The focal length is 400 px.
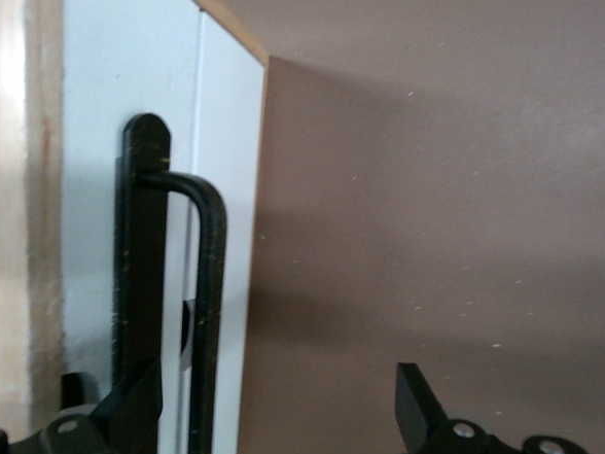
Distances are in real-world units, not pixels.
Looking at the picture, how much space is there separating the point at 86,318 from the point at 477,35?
0.283 metres

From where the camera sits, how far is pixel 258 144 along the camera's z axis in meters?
0.303

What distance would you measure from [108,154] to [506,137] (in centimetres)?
25.0

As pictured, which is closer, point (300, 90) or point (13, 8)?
point (13, 8)

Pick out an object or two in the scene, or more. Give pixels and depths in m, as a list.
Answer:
- handle (204, 323): 0.140 m

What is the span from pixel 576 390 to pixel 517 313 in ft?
0.231

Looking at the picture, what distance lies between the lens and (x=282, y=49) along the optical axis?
0.969 feet

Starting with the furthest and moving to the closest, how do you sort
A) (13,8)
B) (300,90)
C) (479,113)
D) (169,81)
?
(300,90), (479,113), (169,81), (13,8)

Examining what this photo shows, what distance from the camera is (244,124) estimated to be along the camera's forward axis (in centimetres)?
26.7

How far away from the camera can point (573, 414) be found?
284 millimetres

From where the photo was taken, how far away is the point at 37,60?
0.347ft

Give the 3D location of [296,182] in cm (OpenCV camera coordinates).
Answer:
(-0.4, -3.4, 30.5)

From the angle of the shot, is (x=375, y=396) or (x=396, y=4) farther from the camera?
(x=375, y=396)

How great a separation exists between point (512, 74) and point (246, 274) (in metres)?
0.237

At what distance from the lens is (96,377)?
14.4 cm

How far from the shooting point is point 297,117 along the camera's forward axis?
0.299 metres

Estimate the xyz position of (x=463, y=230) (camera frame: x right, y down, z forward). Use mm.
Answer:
(116, 2, 285)

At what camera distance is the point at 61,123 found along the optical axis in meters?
0.116
